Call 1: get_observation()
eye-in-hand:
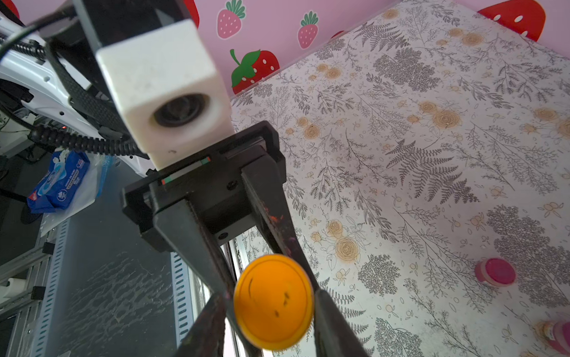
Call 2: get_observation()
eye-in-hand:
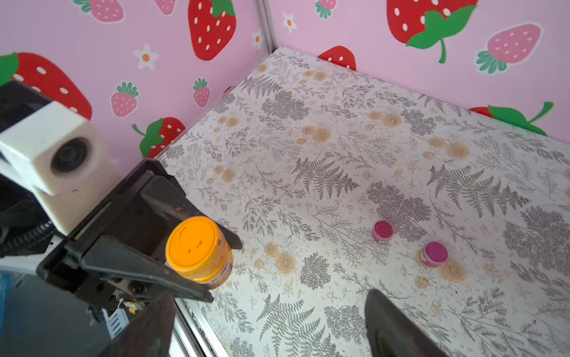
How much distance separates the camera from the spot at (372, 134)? roughly 0.58m
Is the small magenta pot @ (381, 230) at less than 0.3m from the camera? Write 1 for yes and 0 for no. 0
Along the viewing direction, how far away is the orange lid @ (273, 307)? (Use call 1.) roughly 0.08m
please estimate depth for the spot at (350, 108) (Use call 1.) roughly 0.55m
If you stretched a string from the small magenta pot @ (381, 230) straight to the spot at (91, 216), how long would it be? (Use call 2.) roughly 0.43m
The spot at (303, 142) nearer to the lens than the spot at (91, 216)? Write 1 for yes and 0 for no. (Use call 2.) 0
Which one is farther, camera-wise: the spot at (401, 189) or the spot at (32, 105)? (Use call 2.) the spot at (401, 189)
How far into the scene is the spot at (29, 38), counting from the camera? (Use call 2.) roughly 0.42m
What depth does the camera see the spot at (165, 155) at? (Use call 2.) roughly 0.69m
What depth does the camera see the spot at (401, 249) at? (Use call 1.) roughly 0.39m
